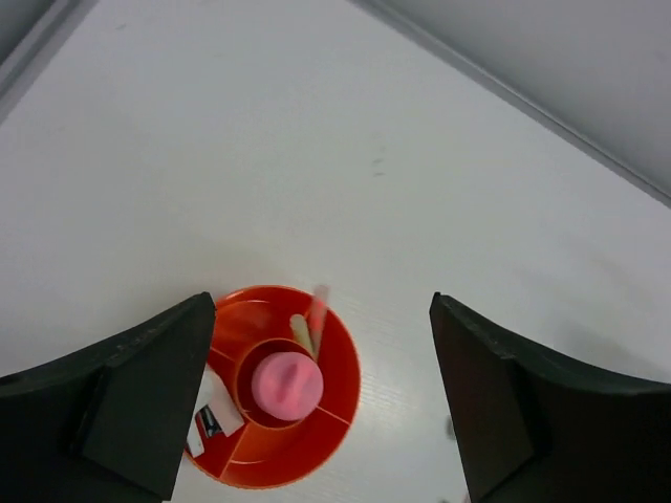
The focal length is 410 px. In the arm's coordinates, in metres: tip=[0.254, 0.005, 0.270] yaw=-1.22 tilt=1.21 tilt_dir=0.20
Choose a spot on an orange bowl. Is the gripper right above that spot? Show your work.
Orange bowl: pixel (271, 453)
Going straight down, the gripper lands at: (223, 352)
Offset right in the image ≈ 0.041 m
Offset up in the image ≈ -0.083 m
Image right, in the arm's axes = (cos(yaw), sin(yaw)) = (cos(-1.22), sin(-1.22)) = (0.344, -0.939)
Image up, in the arm's axes = (-sin(yaw), cos(yaw)) = (0.939, 0.344)
Move = offset right × image right + offset up × image up = 0.041 × (0.344, -0.939) + (-0.083) × (0.939, 0.344) = (-0.064, -0.067) m
New position = tip + move = (0.254, 0.005) + (-0.064, -0.067) = (0.190, -0.062) m
Distance to move = √((-0.064)² + (-0.067)²) = 0.093 m
Lined up (within 0.02 m)? 0.093 ≥ 0.02, so no
